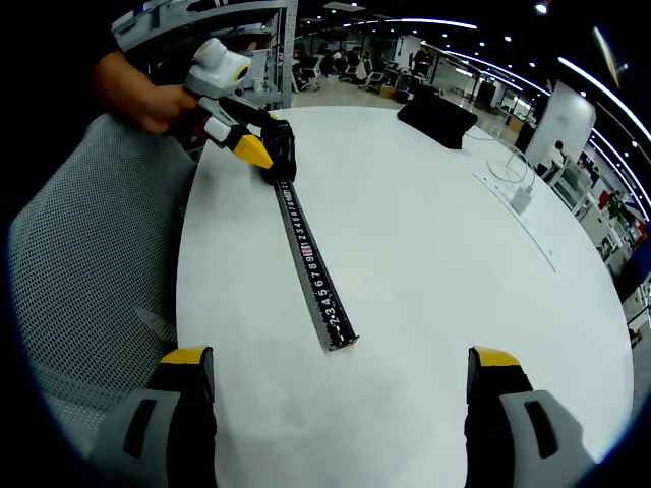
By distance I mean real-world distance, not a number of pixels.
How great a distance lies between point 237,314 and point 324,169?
26.2 centimetres

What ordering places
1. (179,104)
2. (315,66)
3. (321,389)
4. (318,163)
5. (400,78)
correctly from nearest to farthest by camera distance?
(321,389)
(179,104)
(318,163)
(315,66)
(400,78)

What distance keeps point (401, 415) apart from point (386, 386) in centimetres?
3.2

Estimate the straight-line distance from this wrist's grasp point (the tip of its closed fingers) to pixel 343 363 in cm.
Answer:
5.5

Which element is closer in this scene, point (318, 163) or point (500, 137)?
point (318, 163)

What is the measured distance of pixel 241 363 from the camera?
157 millimetres

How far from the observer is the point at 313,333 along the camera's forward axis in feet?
0.596

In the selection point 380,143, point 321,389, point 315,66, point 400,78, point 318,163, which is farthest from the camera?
point 400,78

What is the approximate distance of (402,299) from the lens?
0.210 m

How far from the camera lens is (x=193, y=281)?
7.82 inches

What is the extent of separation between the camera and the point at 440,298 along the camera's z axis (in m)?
0.213

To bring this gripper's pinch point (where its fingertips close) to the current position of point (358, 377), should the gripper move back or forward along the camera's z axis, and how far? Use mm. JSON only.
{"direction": "forward", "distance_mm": 35}

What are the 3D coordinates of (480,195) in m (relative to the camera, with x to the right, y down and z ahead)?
(0.301, -0.111, 0.359)

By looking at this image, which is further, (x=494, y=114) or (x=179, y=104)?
(x=494, y=114)

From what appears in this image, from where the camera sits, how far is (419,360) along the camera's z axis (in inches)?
6.74

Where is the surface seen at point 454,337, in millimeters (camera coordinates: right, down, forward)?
(125, 90, 186)

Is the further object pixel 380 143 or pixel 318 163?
pixel 380 143

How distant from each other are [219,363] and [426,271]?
236mm

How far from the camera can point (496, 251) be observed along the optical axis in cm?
26.7

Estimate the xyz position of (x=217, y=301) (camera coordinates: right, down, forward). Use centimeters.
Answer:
(-11.6, 5.2, 18.9)

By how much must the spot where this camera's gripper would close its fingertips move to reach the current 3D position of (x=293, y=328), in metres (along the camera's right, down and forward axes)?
(-0.040, 0.009, 0.057)

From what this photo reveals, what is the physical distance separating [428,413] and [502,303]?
0.565 feet

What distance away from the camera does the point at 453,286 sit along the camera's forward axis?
0.224 m

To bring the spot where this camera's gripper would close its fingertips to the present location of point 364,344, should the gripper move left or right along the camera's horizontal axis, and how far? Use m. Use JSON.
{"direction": "right", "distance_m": 0.024}

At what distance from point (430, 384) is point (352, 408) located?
7.5cm

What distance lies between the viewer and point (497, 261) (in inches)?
10.02

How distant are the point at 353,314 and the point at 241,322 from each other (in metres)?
0.106
